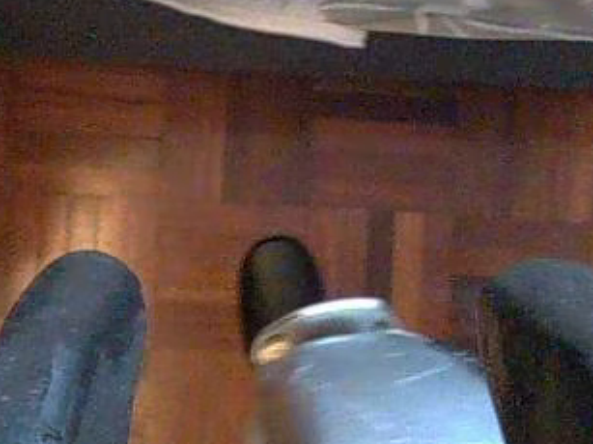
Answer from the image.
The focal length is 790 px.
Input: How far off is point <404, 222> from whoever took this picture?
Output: roughly 27.1in
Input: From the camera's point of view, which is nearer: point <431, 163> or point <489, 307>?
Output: point <489, 307>
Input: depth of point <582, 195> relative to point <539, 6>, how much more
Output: roughly 11.0in
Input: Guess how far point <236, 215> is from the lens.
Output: roughly 26.5in
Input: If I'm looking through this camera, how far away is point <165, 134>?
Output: roughly 26.2in
